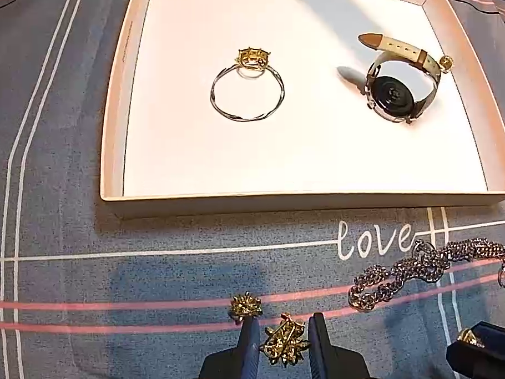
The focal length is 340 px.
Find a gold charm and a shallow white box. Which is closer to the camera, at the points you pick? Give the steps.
Gold charm: at (243, 305), depth ≈ 19.4 cm
Shallow white box: at (200, 5), depth ≈ 23.5 cm
Comparison: 19.4 < 23.5
Closer to the camera: gold charm
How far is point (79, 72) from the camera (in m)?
0.206
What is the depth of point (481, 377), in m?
0.125
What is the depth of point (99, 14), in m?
0.220
